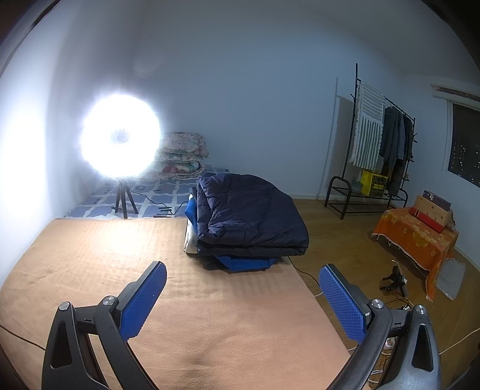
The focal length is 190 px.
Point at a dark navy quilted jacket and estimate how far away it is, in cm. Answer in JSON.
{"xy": [249, 216], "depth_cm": 45.4}
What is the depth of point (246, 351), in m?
0.258
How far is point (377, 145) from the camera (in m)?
1.612
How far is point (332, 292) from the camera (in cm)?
8.9
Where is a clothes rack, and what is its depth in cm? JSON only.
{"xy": [353, 115], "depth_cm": 148.2}
